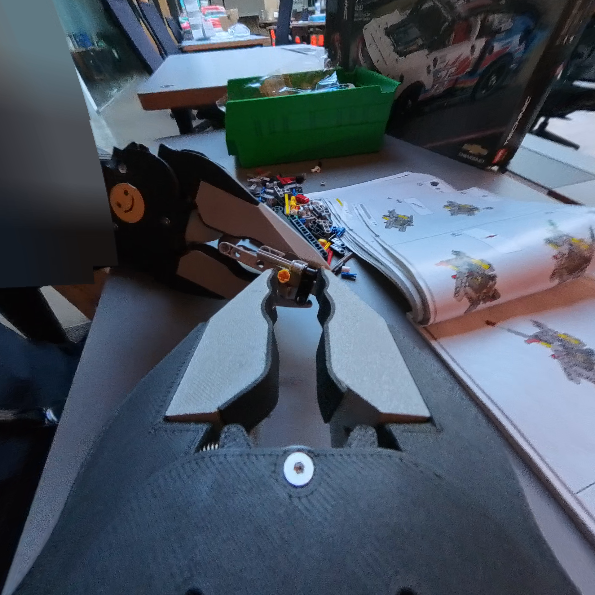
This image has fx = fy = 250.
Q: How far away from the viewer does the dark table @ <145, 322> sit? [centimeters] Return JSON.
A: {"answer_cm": 23.9}
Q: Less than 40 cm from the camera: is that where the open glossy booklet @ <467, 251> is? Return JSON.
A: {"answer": true}
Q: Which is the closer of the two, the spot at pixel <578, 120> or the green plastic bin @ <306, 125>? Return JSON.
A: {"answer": "green plastic bin @ <306, 125>"}
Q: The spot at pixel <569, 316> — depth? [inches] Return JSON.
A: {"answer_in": 8.3}
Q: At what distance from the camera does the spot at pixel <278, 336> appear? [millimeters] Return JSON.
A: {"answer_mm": 221}
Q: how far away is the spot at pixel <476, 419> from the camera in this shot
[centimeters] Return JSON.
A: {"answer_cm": 6.3}
